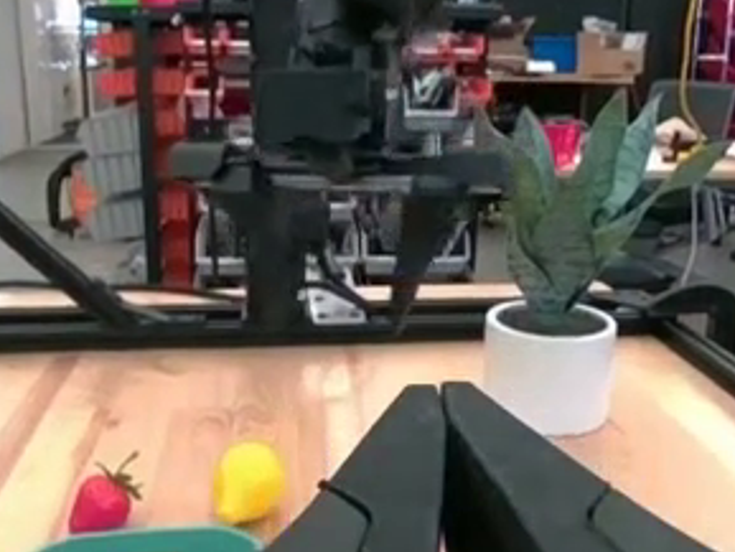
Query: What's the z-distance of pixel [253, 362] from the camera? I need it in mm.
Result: It's roughly 707 millimetres from the lens.
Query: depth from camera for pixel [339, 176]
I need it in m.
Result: About 0.424 metres.
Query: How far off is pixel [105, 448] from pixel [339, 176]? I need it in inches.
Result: Straight line: 10.3 inches.
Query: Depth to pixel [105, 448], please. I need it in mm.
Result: Estimated at 548 millimetres.
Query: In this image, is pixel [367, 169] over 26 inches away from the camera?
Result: No.
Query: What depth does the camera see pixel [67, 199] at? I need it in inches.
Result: The camera is 139.7 inches from pixel [67, 199].
